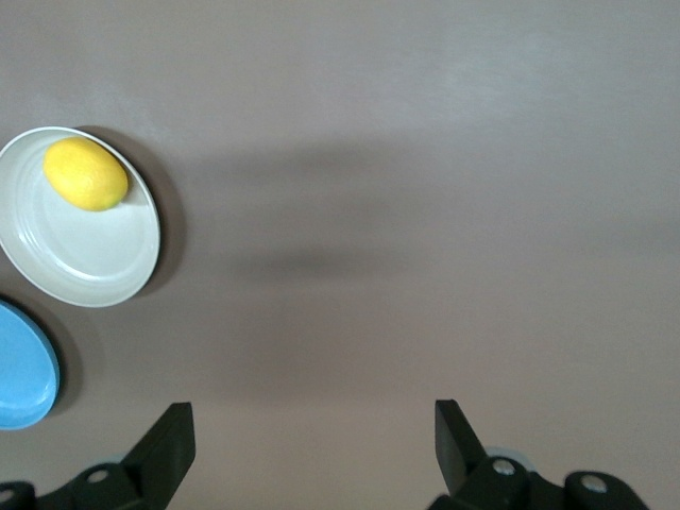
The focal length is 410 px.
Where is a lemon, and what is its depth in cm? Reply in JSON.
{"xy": [81, 170], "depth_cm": 38.8}
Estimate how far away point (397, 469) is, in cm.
51.4
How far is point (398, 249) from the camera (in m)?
0.432
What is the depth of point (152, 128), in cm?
43.1
